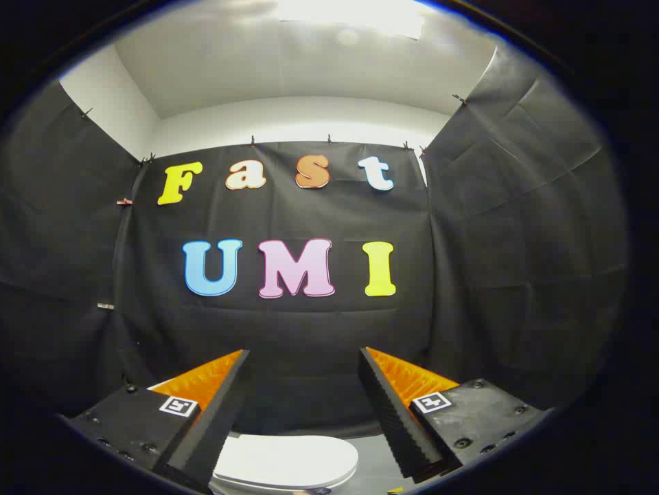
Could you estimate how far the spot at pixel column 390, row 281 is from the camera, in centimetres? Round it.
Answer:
roughly 112 centimetres
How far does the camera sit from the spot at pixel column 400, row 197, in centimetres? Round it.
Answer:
roughly 136 centimetres
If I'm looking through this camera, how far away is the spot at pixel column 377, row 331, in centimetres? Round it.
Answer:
roughly 101 centimetres
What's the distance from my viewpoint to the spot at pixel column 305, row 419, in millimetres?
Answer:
roughly 808 millimetres
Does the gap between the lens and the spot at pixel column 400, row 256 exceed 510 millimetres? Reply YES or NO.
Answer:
YES
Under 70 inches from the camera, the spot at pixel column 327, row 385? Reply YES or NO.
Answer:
YES
